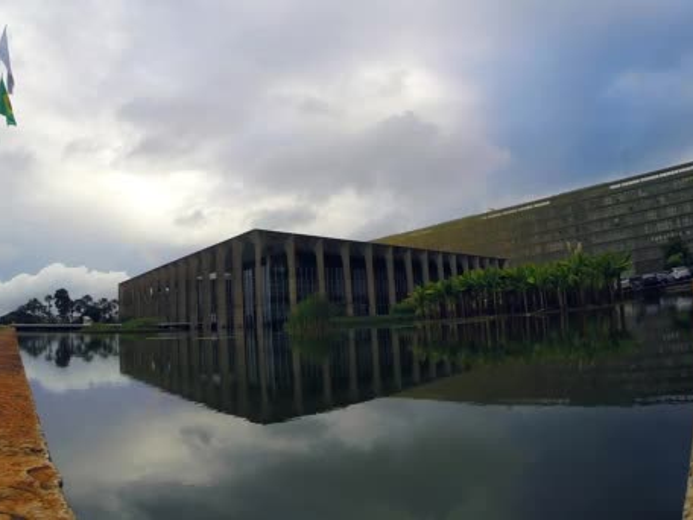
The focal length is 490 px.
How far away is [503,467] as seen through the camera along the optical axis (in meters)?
4.70

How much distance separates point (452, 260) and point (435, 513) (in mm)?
64763

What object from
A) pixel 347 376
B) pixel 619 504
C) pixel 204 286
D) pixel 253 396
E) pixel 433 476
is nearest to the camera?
pixel 619 504

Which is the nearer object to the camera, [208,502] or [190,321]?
[208,502]

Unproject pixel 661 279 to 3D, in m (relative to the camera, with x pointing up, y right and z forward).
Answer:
(-2.01, 33.36, 52.79)

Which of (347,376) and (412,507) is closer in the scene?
(412,507)

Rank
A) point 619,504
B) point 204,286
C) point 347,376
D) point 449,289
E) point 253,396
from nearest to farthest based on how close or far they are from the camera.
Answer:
point 619,504, point 253,396, point 347,376, point 449,289, point 204,286

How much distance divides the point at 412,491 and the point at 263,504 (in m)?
1.28

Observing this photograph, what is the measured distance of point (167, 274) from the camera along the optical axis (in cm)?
6344

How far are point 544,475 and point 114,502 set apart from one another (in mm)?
3870

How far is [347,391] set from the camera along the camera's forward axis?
371 inches

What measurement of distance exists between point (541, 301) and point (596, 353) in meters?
25.2

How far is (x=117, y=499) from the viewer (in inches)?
179

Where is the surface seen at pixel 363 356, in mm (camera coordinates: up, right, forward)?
(-3043, 550, 15609)

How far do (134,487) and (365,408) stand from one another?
3.81m

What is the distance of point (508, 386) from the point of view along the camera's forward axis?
8.52 metres

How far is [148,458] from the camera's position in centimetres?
590

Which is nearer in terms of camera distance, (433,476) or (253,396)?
(433,476)

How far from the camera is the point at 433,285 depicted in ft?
122

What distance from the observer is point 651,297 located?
3908cm

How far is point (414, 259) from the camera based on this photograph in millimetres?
64739

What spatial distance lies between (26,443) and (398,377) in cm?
709

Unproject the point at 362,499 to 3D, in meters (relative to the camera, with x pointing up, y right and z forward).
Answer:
(-2.01, 0.13, 4.17)
